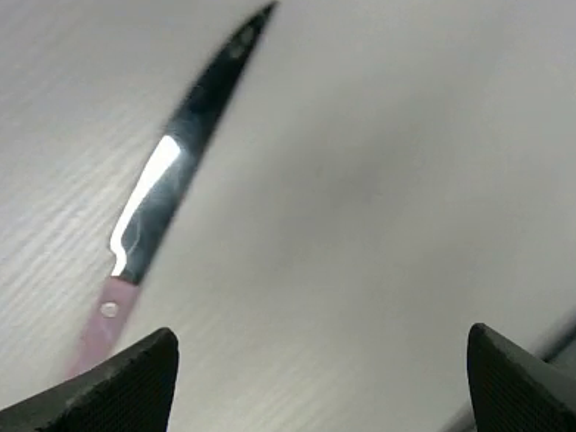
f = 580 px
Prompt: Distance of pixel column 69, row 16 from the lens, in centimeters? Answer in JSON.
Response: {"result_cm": 22}

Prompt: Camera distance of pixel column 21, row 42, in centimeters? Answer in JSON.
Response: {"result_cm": 22}

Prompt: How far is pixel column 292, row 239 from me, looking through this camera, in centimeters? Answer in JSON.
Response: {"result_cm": 23}

